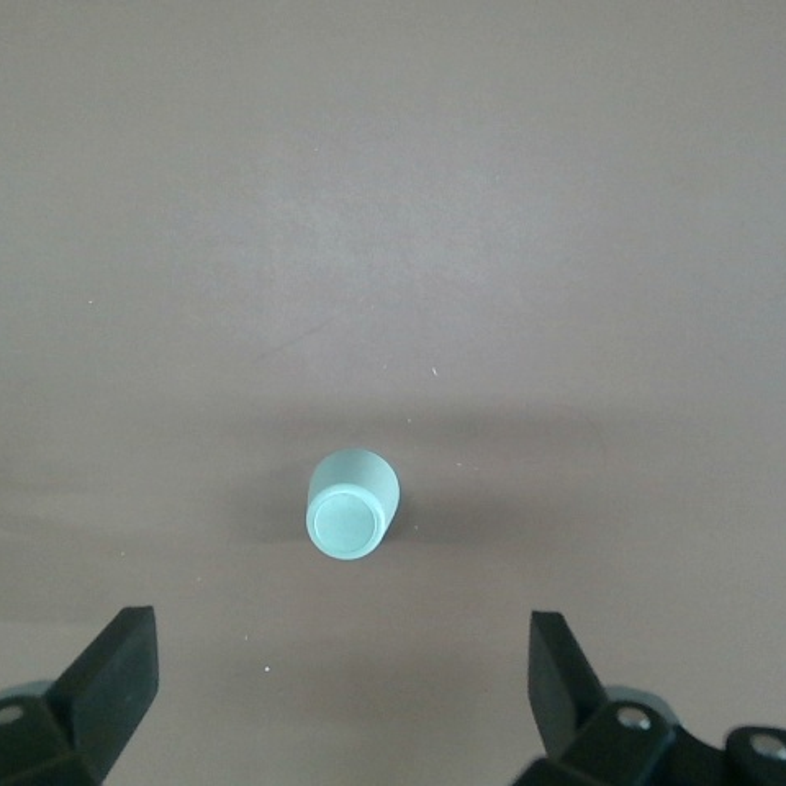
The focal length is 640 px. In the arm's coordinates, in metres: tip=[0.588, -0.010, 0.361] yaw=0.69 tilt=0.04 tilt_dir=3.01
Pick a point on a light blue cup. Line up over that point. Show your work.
Light blue cup: pixel (352, 490)
Spot straight below the gripper: (386, 428)
Offset right in the image ≈ -0.022 m
Offset up in the image ≈ -0.033 m
Image right, in the arm's axes = (cos(yaw), sin(yaw)) = (cos(0.69), sin(0.69)) = (0.771, 0.637)
Image up, in the arm's axes = (-sin(yaw), cos(yaw)) = (-0.637, 0.771)
Move = offset right × image right + offset up × image up = -0.022 × (0.771, 0.637) + (-0.033) × (-0.637, 0.771) = (0.004, -0.039) m
New position = tip + move = (0.588, -0.010) + (0.004, -0.039) = (0.592, -0.049) m
Length of the move = √(0.004² + (-0.039)²) = 0.039 m
Lined up to begin with (within 0.02 m)? 0.039 ≥ 0.02, so no
